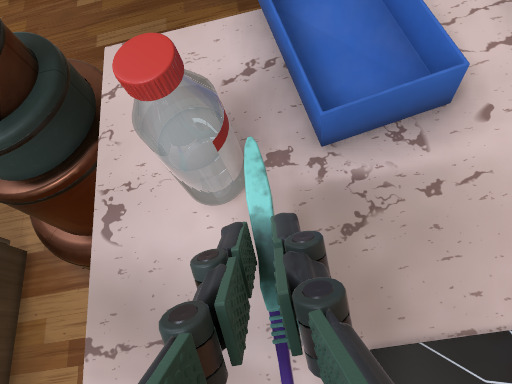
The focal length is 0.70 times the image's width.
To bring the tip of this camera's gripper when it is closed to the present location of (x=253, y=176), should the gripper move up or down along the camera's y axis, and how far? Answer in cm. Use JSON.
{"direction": "up", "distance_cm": 3.9}

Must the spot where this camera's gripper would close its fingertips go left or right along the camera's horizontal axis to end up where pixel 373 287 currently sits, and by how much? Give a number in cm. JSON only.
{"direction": "right", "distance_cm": 7.7}

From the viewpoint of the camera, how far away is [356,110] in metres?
0.266

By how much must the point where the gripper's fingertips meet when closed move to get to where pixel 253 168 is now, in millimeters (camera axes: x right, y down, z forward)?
(-5, -43, 42)

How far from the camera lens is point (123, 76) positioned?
6.99 inches

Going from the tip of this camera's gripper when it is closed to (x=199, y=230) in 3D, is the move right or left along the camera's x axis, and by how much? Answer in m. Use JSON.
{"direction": "left", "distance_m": 0.048}

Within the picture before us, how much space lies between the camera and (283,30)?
29.8 cm

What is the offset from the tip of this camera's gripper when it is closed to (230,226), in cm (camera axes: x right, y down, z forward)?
(-1.6, -1.3, 1.0)

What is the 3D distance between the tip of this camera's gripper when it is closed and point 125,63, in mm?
116

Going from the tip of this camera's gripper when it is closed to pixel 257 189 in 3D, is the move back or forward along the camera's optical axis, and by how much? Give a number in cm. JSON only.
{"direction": "forward", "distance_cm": 3.6}

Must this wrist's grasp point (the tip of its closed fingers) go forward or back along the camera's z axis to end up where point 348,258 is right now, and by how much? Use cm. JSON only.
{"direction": "forward", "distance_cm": 9.3}

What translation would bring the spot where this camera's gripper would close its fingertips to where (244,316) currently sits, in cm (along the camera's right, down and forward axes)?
(-0.8, 1.7, -3.1)

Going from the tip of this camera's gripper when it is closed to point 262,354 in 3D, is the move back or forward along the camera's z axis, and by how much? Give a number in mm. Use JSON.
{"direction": "forward", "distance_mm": 77}

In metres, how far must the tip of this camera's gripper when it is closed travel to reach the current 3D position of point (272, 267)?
0.020

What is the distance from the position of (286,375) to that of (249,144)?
12.4cm

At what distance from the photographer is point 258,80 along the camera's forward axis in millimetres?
339

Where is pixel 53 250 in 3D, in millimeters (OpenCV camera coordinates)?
(-566, 164, 1019)

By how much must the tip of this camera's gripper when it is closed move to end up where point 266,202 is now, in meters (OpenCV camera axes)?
(0.003, -0.024, 0.032)
